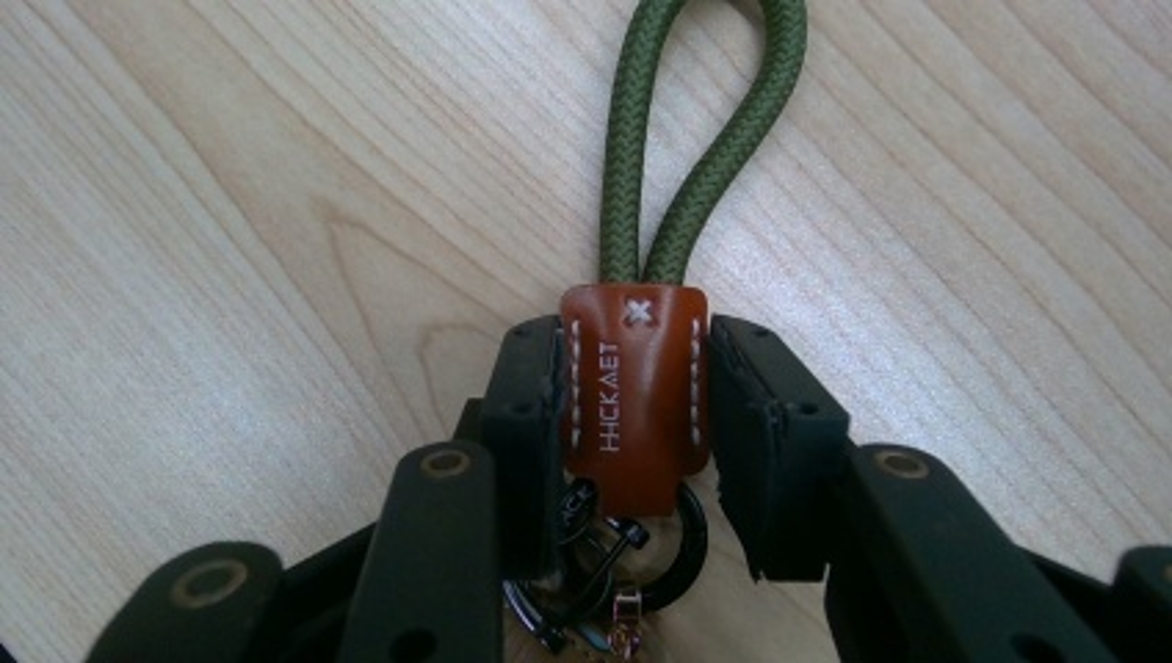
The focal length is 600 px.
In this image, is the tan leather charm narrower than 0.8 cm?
nope

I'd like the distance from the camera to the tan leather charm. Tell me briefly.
I'd say 8.5 cm.

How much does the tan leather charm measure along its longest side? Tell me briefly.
I'd put the tan leather charm at 3.3 cm.

